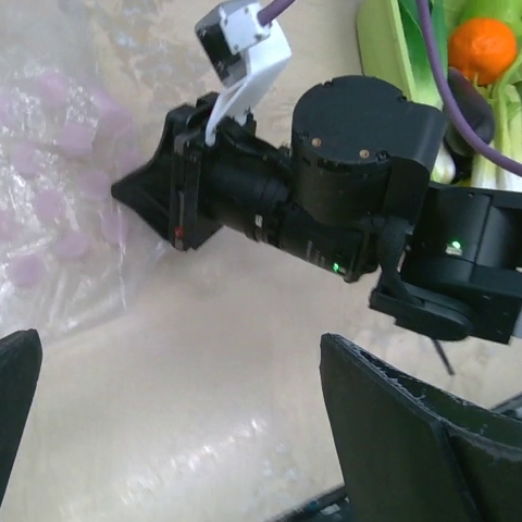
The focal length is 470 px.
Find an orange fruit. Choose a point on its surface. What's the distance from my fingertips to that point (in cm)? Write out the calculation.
Where the fingertips would meet: pixel (178, 341), depth ≈ 14.8 cm
Orange fruit: pixel (482, 40), depth ≈ 56.1 cm
Forward = object depth − fingertip depth = 56.1 − 14.8 = 41.3 cm
Right of the fingertips ≈ 34.6 cm
Down from the fingertips ≈ -29.3 cm
Total distance = √(forward² + right² + down²) = √(41.3² + 34.6² + (-29.3)²) = 61.3 cm
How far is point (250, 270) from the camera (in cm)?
45.2
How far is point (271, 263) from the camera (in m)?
0.463
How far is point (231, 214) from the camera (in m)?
0.309
